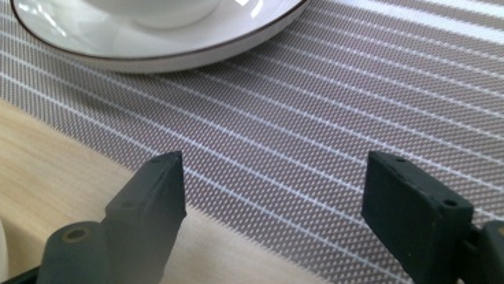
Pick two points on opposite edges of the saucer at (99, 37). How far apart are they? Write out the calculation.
True span ~ 12.2 cm
Opposite edges: (26, 30), (282, 30)
Span in pixels = 282 - 26 = 256 px
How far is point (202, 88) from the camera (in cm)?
15.7
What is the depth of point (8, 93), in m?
0.17
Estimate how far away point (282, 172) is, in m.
0.13
